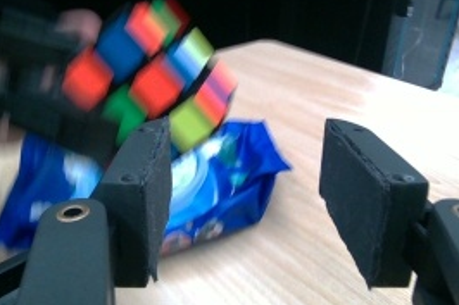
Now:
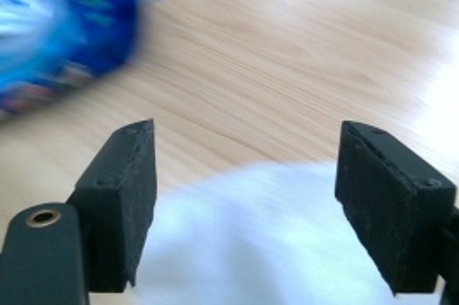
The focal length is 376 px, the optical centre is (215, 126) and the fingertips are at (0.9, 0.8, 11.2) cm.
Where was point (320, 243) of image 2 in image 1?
out of view
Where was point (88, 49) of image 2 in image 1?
[223, 204]
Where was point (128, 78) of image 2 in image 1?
[258, 237]
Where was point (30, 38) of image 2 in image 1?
[181, 191]
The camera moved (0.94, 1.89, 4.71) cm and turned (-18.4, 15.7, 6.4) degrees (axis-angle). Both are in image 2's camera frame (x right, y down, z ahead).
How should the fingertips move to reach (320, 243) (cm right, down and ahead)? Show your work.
Match in image 1: out of view, so can't triangulate
Estimated depth ≈ 16.4 cm
Right of the camera = (x − centre x) × depth / focal length = (320 − 215) × 16.4 / 376 = 4.6 cm
Down from the camera = (y − centre y) × depth / focal length = (243 − 126) × 16.4 / 376 = 5.1 cm
Offset = (right, down, depth) − fingertips = (4.6, 5.1, 16.4) − (0.9, 0.8, 11.2) = (3.7, 4.3, 5.2) cm
Between the fingers? no
